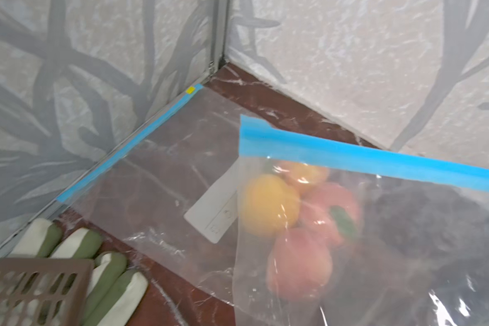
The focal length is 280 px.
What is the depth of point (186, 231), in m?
0.35
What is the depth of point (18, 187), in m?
0.32
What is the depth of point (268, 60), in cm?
53.9
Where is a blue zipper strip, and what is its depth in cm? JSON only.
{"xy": [63, 198], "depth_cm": 33.2}
